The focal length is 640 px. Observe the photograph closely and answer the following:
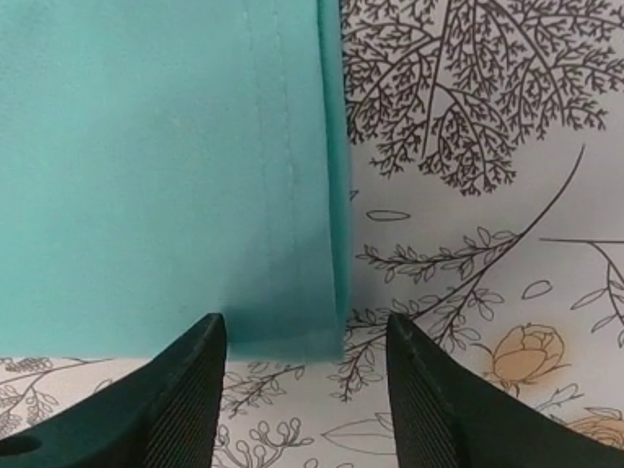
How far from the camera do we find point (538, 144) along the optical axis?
0.418ft

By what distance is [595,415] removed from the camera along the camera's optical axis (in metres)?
0.164

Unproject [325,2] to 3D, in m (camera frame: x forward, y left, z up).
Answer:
(0.117, -0.002, 0.042)

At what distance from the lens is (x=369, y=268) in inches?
5.79

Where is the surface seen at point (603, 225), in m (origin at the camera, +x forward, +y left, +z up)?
(0.135, -0.062, 0.002)

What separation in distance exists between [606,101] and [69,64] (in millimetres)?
105

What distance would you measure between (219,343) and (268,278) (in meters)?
0.024

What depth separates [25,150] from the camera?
13.9 cm

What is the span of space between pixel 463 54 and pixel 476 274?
1.98 inches

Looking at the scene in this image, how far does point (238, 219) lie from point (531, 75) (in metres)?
0.067

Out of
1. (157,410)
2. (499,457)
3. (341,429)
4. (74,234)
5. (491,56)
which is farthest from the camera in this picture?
(341,429)

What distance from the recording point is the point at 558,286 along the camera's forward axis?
0.473 ft

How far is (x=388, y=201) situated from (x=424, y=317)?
0.032m

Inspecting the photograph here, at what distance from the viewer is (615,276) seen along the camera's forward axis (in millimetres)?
141

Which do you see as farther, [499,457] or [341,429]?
[341,429]

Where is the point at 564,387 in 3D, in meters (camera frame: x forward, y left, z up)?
(0.160, -0.063, -0.039)

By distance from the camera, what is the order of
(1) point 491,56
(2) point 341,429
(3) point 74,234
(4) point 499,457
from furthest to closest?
(2) point 341,429 > (3) point 74,234 > (1) point 491,56 > (4) point 499,457

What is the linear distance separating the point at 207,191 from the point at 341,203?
0.029 meters

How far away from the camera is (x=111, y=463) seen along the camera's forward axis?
68mm

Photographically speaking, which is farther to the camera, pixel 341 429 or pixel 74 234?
pixel 341 429

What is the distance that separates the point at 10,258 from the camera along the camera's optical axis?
15.6 centimetres

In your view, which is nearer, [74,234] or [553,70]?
[553,70]

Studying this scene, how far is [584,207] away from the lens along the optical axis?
134 mm
